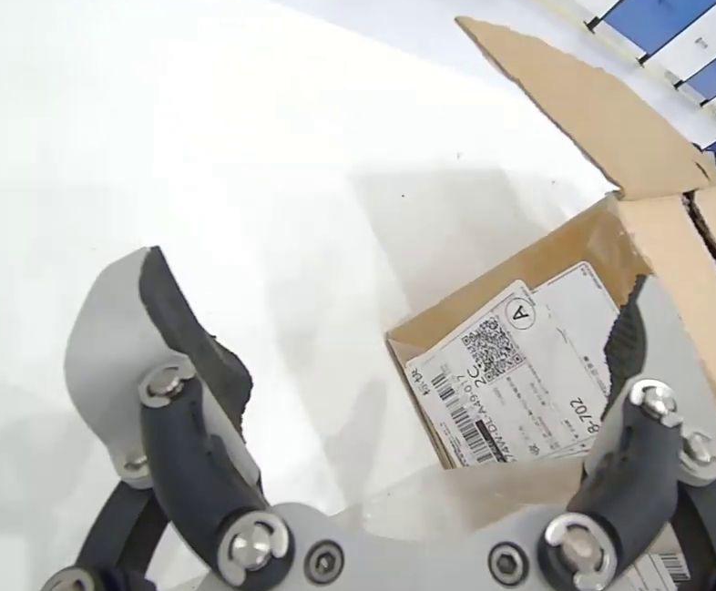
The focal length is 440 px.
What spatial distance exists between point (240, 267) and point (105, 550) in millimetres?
174

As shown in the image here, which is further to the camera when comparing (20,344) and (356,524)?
(356,524)

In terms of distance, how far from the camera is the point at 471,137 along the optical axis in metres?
0.442

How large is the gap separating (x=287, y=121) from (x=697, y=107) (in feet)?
22.713

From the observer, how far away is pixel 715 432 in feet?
0.263

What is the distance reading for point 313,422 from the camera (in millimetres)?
230

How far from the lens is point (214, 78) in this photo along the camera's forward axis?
0.287 meters

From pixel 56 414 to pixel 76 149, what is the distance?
12.7 centimetres

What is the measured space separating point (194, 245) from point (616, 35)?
5164 millimetres

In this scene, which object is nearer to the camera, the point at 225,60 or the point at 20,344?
the point at 20,344

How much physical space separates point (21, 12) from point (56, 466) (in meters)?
0.234

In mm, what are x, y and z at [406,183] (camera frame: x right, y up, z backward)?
(40, 92, -351)

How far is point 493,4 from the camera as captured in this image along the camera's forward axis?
258.4 centimetres

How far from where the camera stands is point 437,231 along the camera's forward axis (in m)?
0.347

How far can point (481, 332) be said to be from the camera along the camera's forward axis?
0.226 meters

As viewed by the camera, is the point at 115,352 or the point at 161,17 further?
the point at 161,17

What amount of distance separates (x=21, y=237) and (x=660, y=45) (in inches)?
228.75

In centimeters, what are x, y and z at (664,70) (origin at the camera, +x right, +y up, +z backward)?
(361.0, 265.7, -448.0)

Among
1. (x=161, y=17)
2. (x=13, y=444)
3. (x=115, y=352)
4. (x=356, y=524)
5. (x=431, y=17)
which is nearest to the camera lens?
(x=115, y=352)

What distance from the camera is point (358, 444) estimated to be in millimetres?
237

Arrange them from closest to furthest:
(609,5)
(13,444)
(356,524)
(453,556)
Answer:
(453,556) → (13,444) → (356,524) → (609,5)

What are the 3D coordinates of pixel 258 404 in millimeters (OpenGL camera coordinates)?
(-47, -52, -219)

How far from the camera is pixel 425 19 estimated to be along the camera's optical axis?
77.78 inches
